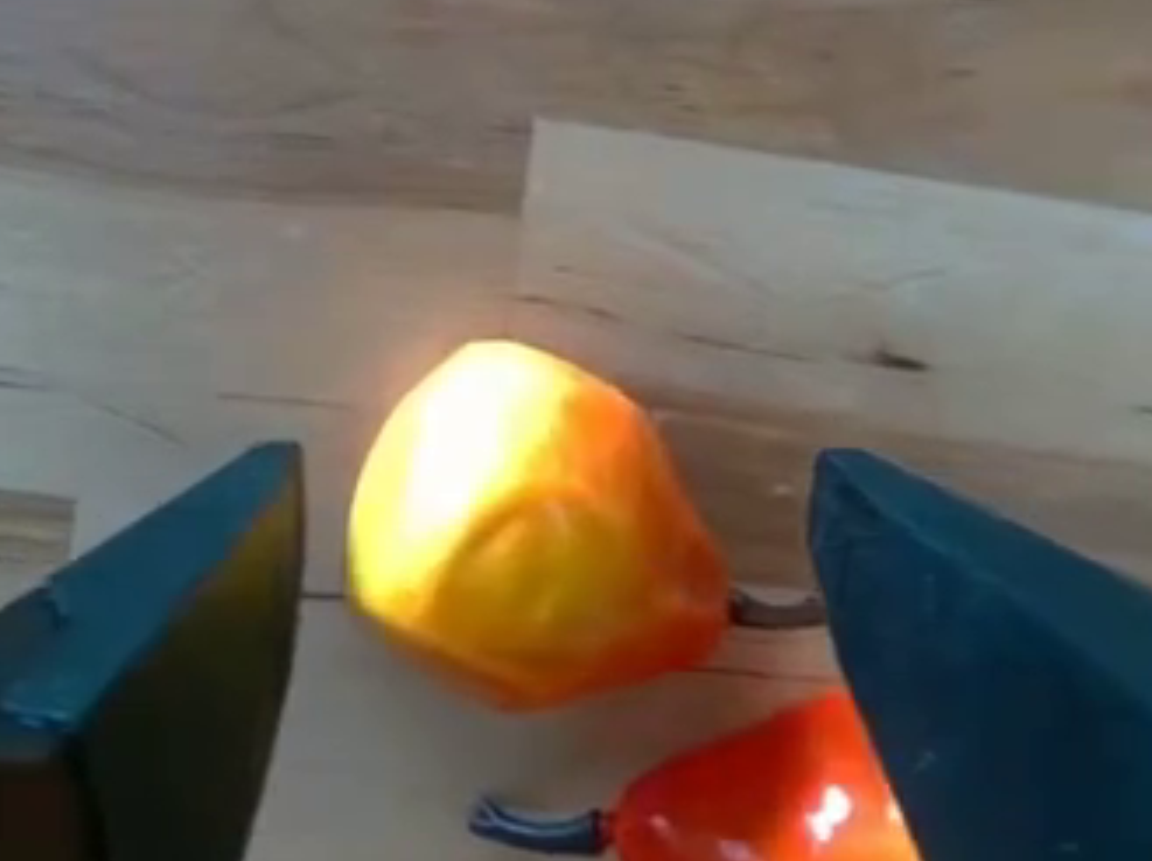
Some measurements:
(1) How wide is the yellow-orange fruit from the gripper's point of view?
(A) 2 cm
(B) 3 cm
Solution: B
(2) Any idea how far the stem seen at (537, 827) is from the yellow-orange fruit seen at (530, 523)?
(A) 5 cm
(B) 10 cm
Solution: A
(3) Need the farther of the yellow-orange fruit and the stem from the camera.
(A) the stem
(B) the yellow-orange fruit
Solution: A
